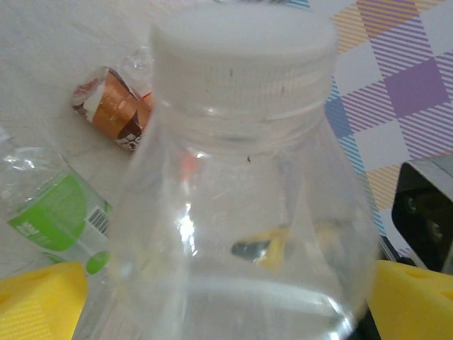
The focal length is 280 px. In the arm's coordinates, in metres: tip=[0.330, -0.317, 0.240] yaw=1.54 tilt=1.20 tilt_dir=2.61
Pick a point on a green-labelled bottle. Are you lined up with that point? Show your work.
Green-labelled bottle: at (56, 213)
Spot straight below the gripper: (5, 302)
Gap right in the image ≈ -0.003 m
Gap up in the image ≈ 0.058 m
Image right, in the arm's axes = (cos(yaw), sin(yaw)) = (cos(1.54), sin(1.54)) = (0.031, 1.000)
Image up, in the arm's axes = (-sin(yaw), cos(yaw)) = (-1.000, 0.031)
Move = gap right · image right + gap up · image up = -0.003 · (0.031, 1.000) + 0.058 · (-1.000, 0.031) = (-0.058, -0.001) m
New position = tip + move = (0.330, -0.317) + (-0.058, -0.001) = (0.272, -0.318) m
Distance to move = √((-0.058)² + (-0.001)²) = 0.058 m
Lined up (within 0.02 m)? 0.058 ≥ 0.02, so no
